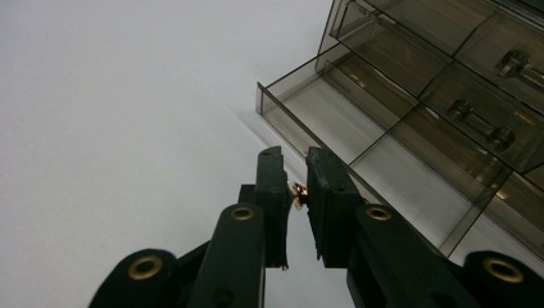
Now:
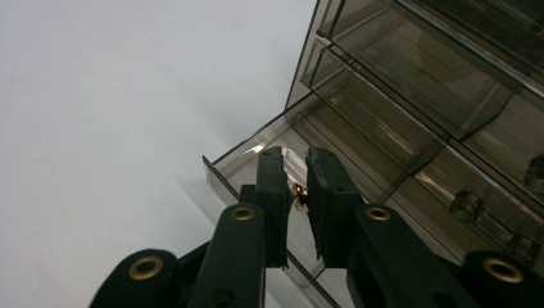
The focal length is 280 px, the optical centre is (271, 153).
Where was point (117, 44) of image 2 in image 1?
[180, 16]
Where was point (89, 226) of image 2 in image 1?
[170, 138]
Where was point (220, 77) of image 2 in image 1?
[262, 41]
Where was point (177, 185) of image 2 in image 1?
[233, 114]
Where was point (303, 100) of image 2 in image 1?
[331, 49]
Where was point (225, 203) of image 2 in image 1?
[270, 127]
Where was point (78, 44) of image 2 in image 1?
[151, 16]
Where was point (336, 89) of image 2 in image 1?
[359, 35]
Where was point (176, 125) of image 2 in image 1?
[230, 73]
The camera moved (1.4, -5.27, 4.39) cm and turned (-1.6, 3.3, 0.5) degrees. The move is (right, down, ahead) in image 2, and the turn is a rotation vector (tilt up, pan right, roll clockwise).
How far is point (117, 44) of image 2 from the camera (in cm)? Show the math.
Same point in image 1: (180, 16)
Lens distortion: small
With the camera's turn undone = (180, 16) rotated by (1.6, -3.3, -0.5) degrees = (159, 4)
Shift in x = 159 - 117 = 42 px
Pixels from centre = 159 - 271 = -112 px
Depth = (focal length * move right - pixels from centre * move ahead) / shift = (280 * 1.4 - (-112) * 4.39) / 42 = (392 - (-491.68)) / 42 = 883.68 / 42 = 21.0 cm
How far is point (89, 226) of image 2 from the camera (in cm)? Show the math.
Same point in image 1: (170, 138)
Lens distortion: small
With the camera's turn undone = (170, 138) rotated by (1.6, -3.3, -0.5) degrees = (151, 131)
Shift in y = 131 - 226 = -95 px
Pixels from centre = 131 - 153 = -22 px
Depth = (focal length * move down - pixels from centre * move ahead) / shift = (280 * (-5.27) - (-22) * 4.39) / (-95) = (-1475.6 - (-96.58)) / (-95) = -1379.02 / (-95) = 14.5 cm
